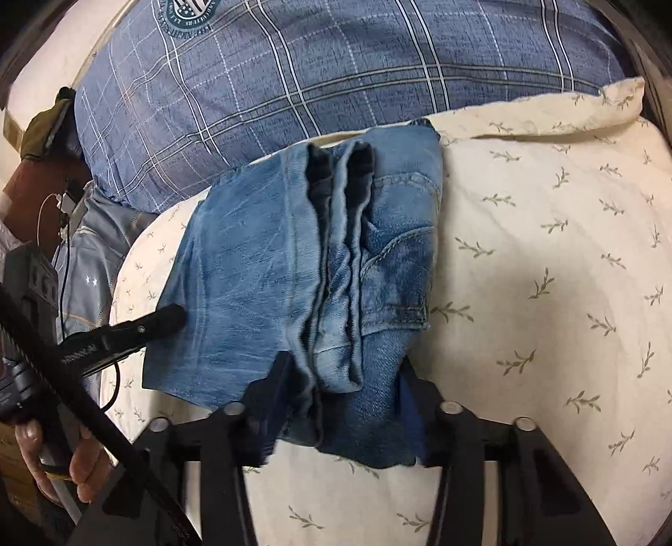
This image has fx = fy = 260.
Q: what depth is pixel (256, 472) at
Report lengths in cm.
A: 12.7 centimetres, roughly.
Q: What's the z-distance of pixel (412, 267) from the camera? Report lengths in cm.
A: Approximately 11.4 centimetres.
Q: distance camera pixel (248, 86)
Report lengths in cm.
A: Depth: 23.6 centimetres.
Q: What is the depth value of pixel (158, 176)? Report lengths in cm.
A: It's roughly 35.1 centimetres from the lens.
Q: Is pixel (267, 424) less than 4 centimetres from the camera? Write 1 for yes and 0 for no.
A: 0
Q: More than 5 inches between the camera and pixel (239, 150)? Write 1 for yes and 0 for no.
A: 1
